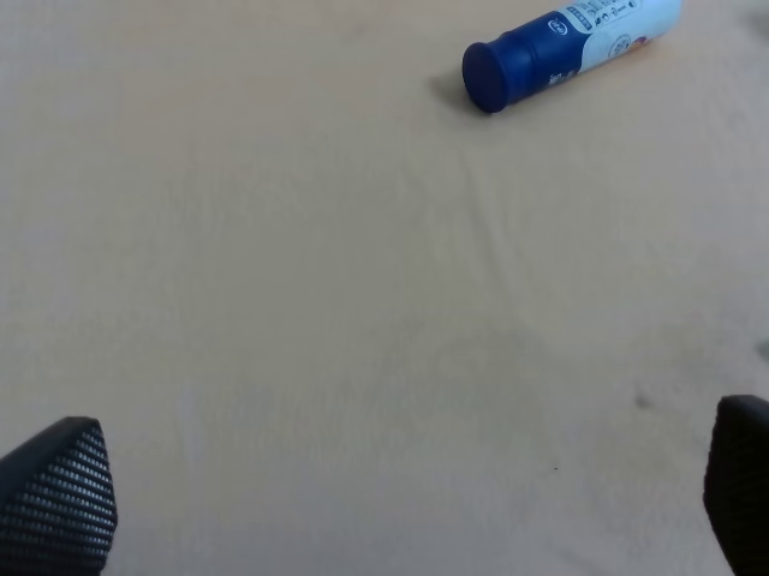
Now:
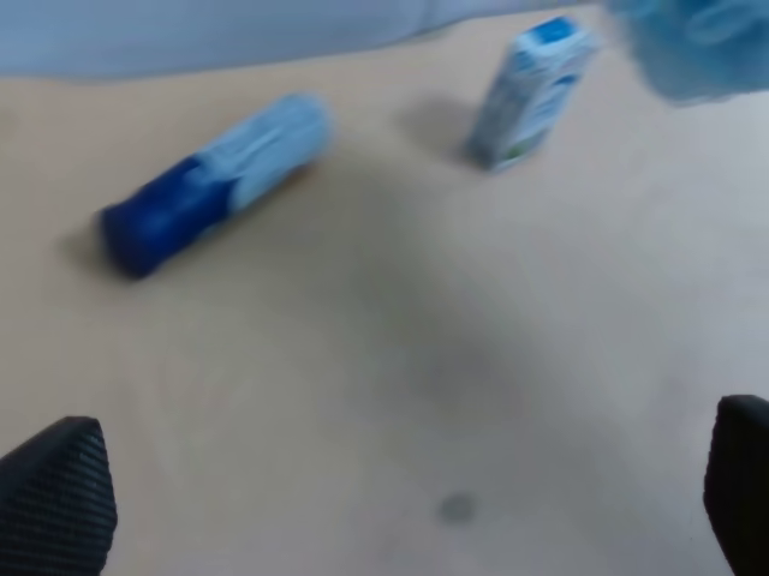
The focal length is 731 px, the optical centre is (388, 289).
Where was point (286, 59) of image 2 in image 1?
out of view
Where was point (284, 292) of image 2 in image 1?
[615, 145]
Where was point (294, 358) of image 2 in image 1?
[618, 198]
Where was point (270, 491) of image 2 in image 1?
[581, 296]
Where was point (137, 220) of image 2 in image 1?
[500, 54]
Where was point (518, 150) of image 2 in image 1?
out of view
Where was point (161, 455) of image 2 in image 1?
[491, 248]
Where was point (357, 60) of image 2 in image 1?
out of view
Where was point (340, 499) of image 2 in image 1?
[647, 318]
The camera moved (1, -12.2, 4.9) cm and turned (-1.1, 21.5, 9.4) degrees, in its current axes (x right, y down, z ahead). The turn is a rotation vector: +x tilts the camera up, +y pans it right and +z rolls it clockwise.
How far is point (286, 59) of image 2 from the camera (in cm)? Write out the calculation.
Same point in image 1: out of view, so can't triangulate
Estimated depth ≈ 63.7 cm
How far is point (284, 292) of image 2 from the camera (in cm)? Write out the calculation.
Same point in image 1: (615, 145)
Lens distortion: small
Corrected for the turn = (615, 145) rotated by (1.1, -21.5, -9.4) degrees = (309, 124)
Shift in y = 124 − 292 = -168 px
Pixels from centre = 124 − 289 = -165 px
Depth = (focal length × move down − pixels from centre × move ahead) / shift = (731 × (-12.2) − (-165) × 4.9) / (-168) = (-8918.2 − (-808.5)) / (-168) = -8109.7 / (-168) = 48.3 cm
